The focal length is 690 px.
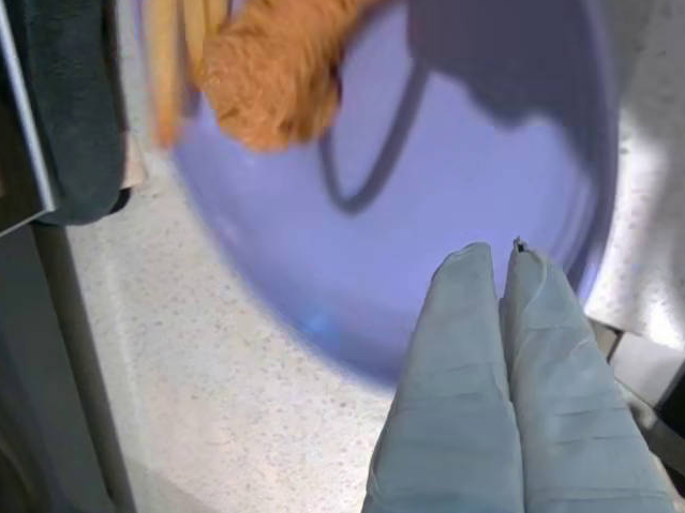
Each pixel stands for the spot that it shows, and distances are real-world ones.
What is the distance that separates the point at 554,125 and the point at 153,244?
0.230 m

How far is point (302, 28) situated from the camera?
0.781ft

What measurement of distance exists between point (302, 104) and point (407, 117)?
0.037 meters

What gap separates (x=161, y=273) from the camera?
1.269 feet

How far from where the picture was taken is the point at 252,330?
37.3 cm

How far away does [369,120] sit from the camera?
0.838 feet

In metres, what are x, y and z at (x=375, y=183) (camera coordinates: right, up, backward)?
(0.013, 0.027, -0.266)

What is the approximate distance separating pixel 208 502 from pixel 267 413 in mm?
145

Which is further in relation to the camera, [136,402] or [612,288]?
[136,402]

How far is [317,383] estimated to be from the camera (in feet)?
1.207

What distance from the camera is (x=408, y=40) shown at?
0.764 feet

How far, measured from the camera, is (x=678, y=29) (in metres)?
0.191

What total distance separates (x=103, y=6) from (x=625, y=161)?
0.217 metres

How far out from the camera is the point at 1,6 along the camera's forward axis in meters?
0.284

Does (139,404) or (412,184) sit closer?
(412,184)

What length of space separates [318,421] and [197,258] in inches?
4.36

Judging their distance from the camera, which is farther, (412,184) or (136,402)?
(136,402)

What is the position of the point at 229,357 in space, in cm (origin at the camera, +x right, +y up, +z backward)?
(-6.2, -5.7, -39.6)

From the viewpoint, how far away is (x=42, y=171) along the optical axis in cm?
32.0

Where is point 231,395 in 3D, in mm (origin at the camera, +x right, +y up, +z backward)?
(-65, -84, -418)

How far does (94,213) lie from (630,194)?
24.2 centimetres
